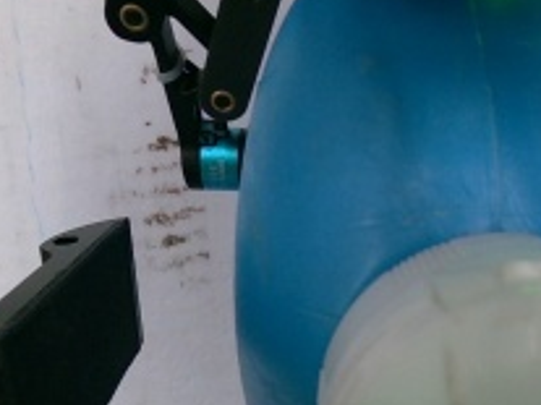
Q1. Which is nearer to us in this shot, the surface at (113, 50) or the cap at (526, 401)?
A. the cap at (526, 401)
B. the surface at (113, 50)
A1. A.

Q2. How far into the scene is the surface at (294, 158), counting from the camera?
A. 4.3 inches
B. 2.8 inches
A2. B.

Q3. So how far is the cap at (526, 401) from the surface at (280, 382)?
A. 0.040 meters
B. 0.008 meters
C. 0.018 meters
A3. A.

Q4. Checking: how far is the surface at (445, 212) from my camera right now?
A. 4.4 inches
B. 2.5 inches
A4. B.

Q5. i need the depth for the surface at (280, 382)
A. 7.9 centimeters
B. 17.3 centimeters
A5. A.

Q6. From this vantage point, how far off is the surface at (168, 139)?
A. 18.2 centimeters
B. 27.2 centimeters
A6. B.

